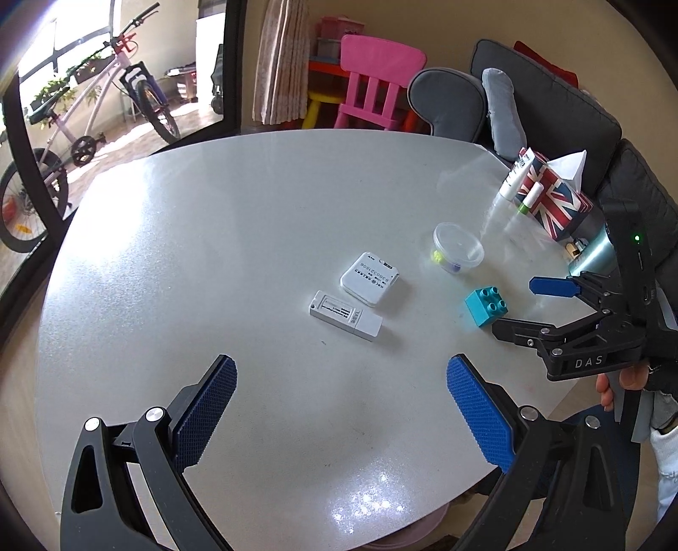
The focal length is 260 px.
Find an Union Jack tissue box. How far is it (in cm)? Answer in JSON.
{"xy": [551, 207], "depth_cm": 34.4}
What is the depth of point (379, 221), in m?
0.283
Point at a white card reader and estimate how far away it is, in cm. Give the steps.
Location: (333, 310)
Edge pixels: (312, 301), (379, 330)
Apparent size = √((379 − 312)² + (330 − 301)²) = 73 px
True size ≈ 5.7 cm
Depth = focal length × true size ÷ apparent size = 260 × 5.7 ÷ 73 = 20.3 cm
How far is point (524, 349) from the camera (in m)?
0.220
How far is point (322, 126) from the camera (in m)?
1.284
